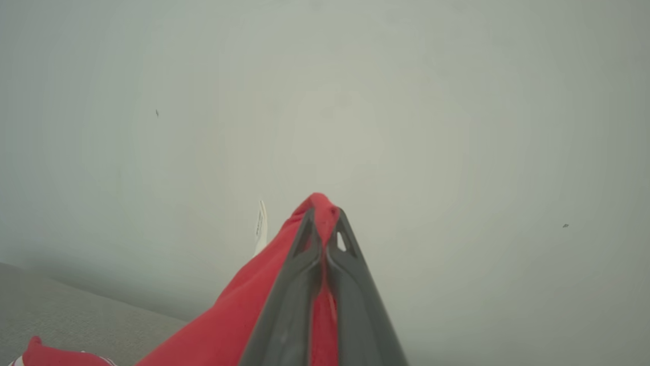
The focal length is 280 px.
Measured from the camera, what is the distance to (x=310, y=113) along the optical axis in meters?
0.370

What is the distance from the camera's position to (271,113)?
381mm

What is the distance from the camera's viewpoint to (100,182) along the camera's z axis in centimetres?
47.3

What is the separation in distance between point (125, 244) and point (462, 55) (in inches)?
23.81

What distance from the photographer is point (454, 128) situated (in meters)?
0.338

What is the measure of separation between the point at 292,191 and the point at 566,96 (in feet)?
1.158

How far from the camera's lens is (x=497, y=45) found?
309 millimetres

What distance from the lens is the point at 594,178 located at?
0.316 m

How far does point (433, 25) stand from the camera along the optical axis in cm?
31.9

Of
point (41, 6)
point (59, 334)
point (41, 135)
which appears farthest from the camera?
point (41, 135)

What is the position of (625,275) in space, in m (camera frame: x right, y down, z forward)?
(0.406, 0.123, 0.332)

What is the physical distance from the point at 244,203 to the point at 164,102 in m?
0.181

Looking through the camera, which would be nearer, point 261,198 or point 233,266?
point 261,198

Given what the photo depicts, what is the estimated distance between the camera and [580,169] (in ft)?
1.041

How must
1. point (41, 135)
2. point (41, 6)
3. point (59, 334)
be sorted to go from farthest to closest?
point (41, 135), point (41, 6), point (59, 334)

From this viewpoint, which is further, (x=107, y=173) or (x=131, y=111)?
(x=107, y=173)

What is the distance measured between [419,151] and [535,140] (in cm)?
13.5

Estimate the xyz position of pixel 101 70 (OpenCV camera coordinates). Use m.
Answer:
(-0.325, -0.164, 0.419)

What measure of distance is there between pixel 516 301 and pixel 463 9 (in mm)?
389

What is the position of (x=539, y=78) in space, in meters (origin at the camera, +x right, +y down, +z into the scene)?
(0.241, -0.117, 0.306)

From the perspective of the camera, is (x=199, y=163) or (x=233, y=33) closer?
(x=233, y=33)

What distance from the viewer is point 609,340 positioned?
0.357m

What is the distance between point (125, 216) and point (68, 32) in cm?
28.6
